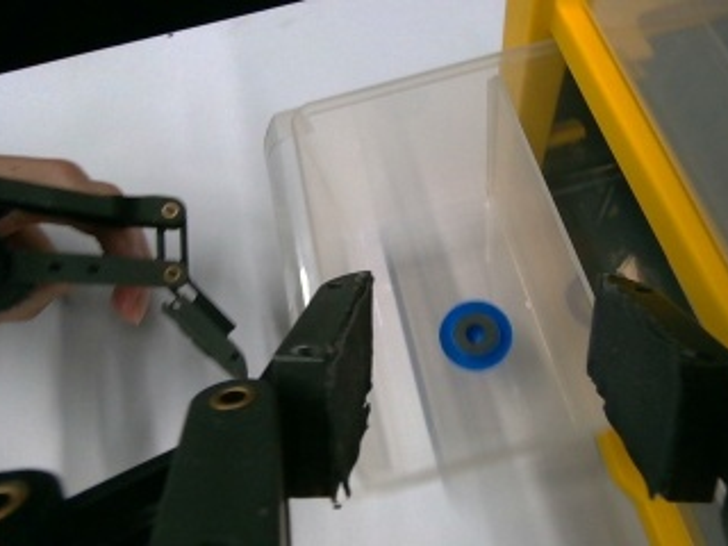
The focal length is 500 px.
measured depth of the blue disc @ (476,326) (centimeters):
20.5
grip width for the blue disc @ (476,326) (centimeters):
2.9
